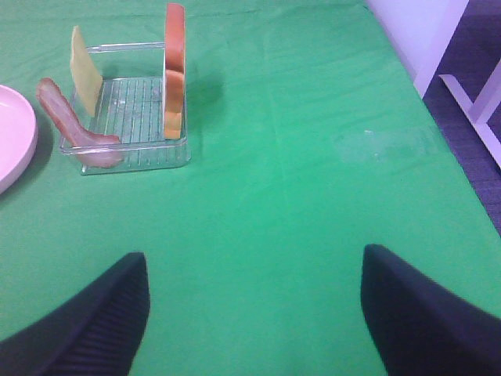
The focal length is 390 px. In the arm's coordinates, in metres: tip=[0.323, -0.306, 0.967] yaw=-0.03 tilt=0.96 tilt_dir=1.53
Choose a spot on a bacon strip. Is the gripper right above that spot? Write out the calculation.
Bacon strip: pixel (66, 121)
Spot straight below the gripper: below the image
Error right in the image ≈ -0.184 m
Error up in the image ≈ 0.241 m
Image right, in the arm's axes = (cos(yaw), sin(yaw)) = (cos(-0.03), sin(-0.03)) = (1.000, -0.030)
Image up, in the arm's axes = (-sin(yaw), cos(yaw)) = (0.030, 1.000)
Move = error right * image right + error up * image up = -0.184 * (1.000, -0.030) + 0.241 * (0.030, 1.000) = (-0.177, 0.247) m
Goal = tip + move = (0.323, -0.306) + (-0.177, 0.247) = (0.146, -0.059) m
Length of the move = sqrt((-0.177)^2 + 0.247^2) = 0.304 m
Lined up (within 0.02 m)? 0.304 >= 0.02, so no
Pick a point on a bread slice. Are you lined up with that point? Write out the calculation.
Bread slice: pixel (174, 70)
Spot straight below the gripper: below the image
Error right in the image ≈ -0.069 m
Error up in the image ≈ 0.274 m
Image right, in the arm's axes = (cos(yaw), sin(yaw)) = (cos(-0.03), sin(-0.03)) = (1.000, -0.030)
Image up, in the arm's axes = (-sin(yaw), cos(yaw)) = (0.030, 1.000)
Move = error right * image right + error up * image up = -0.069 * (1.000, -0.030) + 0.274 * (0.030, 1.000) = (-0.061, 0.276) m
Goal = tip + move = (0.323, -0.306) + (-0.061, 0.276) = (0.262, -0.030) m
Length of the move = sqrt((-0.061)^2 + 0.276^2) = 0.283 m
Lined up (within 0.02 m)? 0.283 >= 0.02, so no
